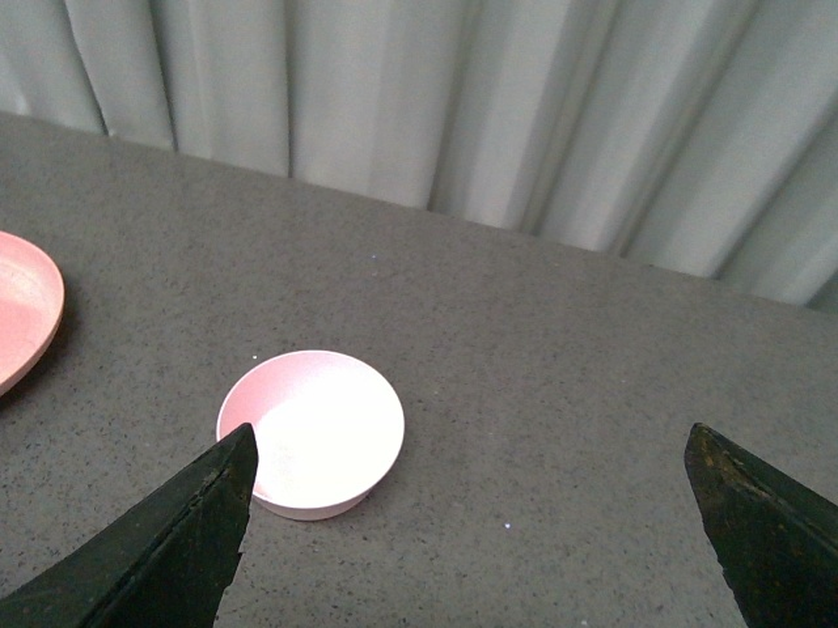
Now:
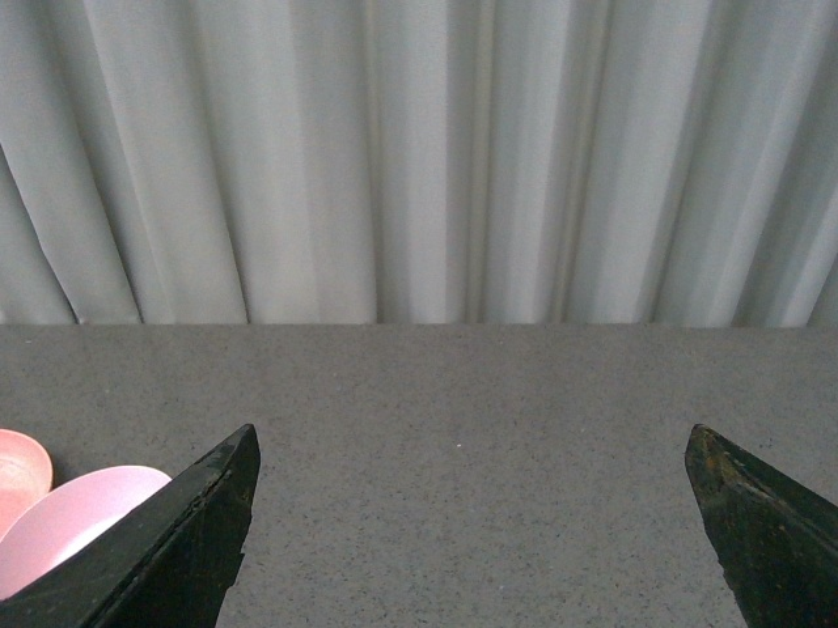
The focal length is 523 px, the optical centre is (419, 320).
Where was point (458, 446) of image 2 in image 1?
[490, 367]
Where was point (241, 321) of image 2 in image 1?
[282, 173]
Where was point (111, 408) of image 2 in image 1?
[133, 239]
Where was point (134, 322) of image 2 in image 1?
[167, 148]
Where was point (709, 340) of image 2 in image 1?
[778, 316]
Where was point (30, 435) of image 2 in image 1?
[45, 249]
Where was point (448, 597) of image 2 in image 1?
[451, 522]
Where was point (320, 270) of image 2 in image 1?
[379, 136]
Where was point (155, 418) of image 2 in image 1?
[177, 260]
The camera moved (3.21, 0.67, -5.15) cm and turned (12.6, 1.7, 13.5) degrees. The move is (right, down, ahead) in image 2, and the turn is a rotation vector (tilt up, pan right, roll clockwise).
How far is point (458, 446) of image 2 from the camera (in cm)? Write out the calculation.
In image 1: (490, 367)
Lens distortion: small
Without the rotation = (490, 367) rotated by (-12.6, -1.7, -13.5) degrees = (500, 469)
Shift in x = 500 - 458 = 42 px
Pixels from centre = 500 - 419 = 81 px
Depth = (focal length × move right - pixels from centre × move ahead) / shift = (523 × 3.21 - 81 × (-5.15)) / 42 = (1678.83 - (-417.15)) / 42 = 2095.98 / 42 = 49.9 cm
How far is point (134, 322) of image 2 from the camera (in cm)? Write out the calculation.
In image 1: (167, 148)
Lens distortion: small
Without the rotation = (167, 148) rotated by (-12.6, -1.7, -13.5) degrees = (137, 329)
Shift in y = 329 - 322 = 7 px, too small to triangulate
Estimated depth ≈ 71.3 cm
